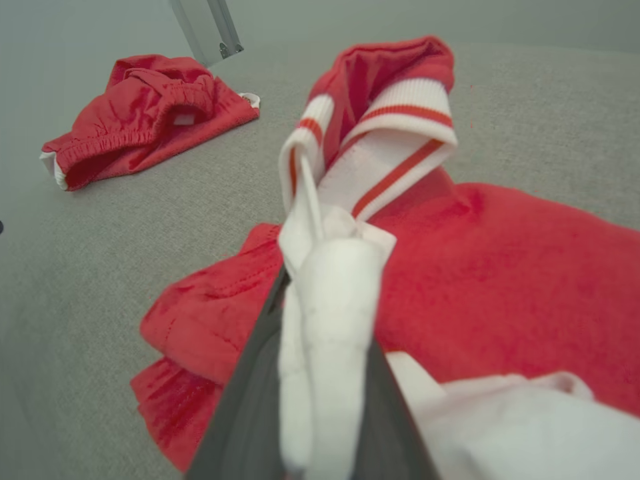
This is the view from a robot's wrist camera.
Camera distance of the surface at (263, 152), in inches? Close to 10 inches.
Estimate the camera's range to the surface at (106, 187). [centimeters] 29 centimeters, roughly.
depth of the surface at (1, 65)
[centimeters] About 55 centimeters.
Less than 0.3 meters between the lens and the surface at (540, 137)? Yes.
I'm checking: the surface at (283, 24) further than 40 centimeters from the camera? Yes.
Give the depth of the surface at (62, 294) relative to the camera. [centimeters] Somewhere near 22 centimeters.
